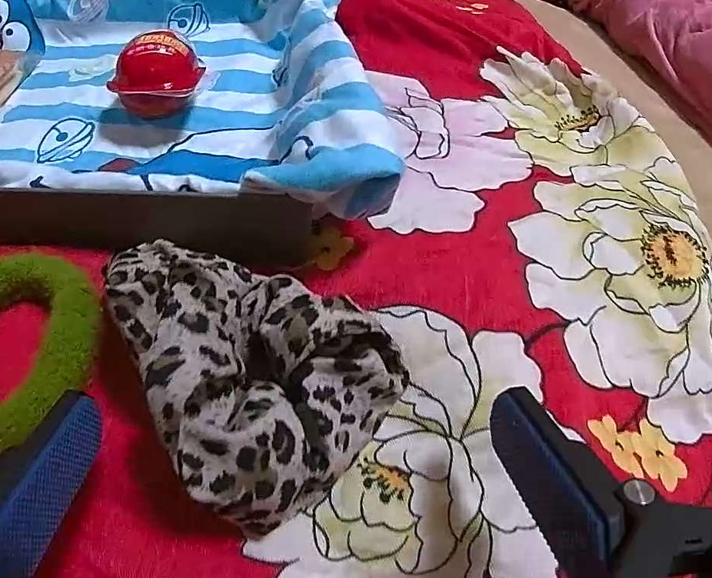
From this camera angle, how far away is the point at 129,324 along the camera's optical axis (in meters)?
0.109

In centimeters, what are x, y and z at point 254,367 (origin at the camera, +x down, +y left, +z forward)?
(2.0, 2.5, 11.7)

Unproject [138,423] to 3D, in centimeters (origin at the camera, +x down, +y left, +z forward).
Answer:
(4.3, 6.5, 13.0)

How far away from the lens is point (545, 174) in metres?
0.237

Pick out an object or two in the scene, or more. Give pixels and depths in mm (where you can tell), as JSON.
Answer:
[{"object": "red egg-shaped capsule", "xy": [154, 78], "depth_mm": 205}, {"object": "leopard-print scrunchie", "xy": [258, 389], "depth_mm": 110}, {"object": "dark shallow tray", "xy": [104, 216], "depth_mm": 164}, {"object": "blue-striped cartoon towel", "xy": [227, 81], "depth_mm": 261}, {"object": "green fuzzy hair ring", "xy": [4, 350]}]

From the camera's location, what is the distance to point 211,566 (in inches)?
4.23

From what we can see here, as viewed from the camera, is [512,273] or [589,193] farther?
[589,193]

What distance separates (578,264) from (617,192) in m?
0.071

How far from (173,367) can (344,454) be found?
5.1 centimetres

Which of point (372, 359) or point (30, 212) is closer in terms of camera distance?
point (372, 359)

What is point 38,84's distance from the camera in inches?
9.80

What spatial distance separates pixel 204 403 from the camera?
93mm

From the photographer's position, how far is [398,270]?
0.589 ft

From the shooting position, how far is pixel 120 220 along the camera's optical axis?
6.52 inches

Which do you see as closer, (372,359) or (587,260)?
(372,359)

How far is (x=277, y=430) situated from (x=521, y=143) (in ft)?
0.745

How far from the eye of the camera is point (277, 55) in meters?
0.286

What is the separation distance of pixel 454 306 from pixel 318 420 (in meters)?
0.078
